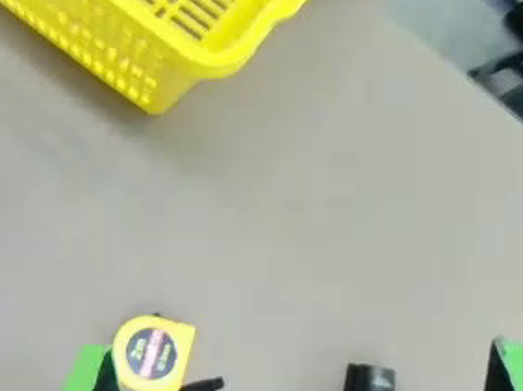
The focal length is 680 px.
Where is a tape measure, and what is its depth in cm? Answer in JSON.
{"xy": [151, 349], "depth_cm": 48.3}
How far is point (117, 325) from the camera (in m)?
0.50
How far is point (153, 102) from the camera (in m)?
0.52
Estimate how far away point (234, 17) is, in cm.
60.5
